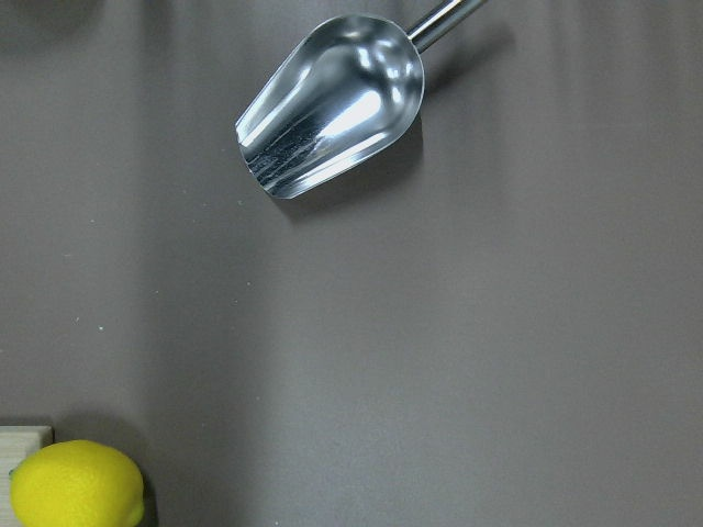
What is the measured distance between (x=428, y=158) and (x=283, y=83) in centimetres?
11.9

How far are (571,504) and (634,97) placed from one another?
1.014 ft

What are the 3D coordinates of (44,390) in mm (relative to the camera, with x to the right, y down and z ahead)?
(-236, 98, 387)

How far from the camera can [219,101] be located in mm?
390

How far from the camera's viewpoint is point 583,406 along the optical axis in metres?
0.378

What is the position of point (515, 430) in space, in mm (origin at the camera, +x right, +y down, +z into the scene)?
(122, 126, 379)

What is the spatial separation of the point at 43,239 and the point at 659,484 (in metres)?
0.501

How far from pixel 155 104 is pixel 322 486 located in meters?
0.318

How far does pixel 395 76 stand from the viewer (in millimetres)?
349

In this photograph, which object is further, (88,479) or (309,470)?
(309,470)

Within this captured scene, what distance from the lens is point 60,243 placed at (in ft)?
1.279

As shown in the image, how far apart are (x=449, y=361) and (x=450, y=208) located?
0.116 meters

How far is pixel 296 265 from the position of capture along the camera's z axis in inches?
15.18

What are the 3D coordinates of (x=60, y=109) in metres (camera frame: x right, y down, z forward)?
(-0.226, -0.118, 0.392)

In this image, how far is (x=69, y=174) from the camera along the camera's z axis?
391 millimetres

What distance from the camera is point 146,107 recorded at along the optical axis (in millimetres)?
391

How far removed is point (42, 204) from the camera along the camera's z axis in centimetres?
39.1

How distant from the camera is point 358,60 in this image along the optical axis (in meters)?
0.351

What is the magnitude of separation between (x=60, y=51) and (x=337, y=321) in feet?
0.986

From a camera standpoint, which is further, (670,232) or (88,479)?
(670,232)
